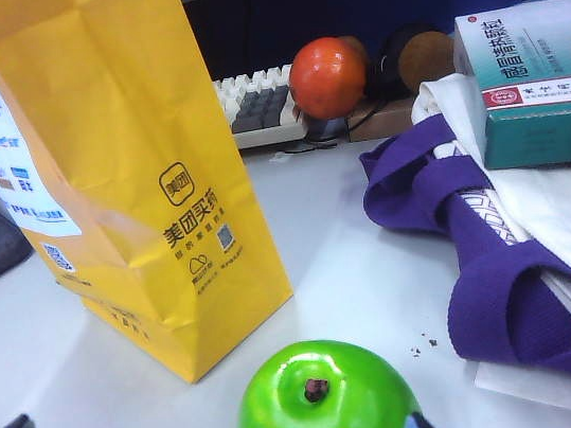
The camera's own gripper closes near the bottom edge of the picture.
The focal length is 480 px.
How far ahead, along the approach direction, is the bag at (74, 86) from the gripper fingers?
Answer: 14.4 cm along the approach axis.
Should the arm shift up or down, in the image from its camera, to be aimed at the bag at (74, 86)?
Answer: Up, in the camera frame.
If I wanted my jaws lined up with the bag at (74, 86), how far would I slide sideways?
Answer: Probably 7.5 cm to the left.
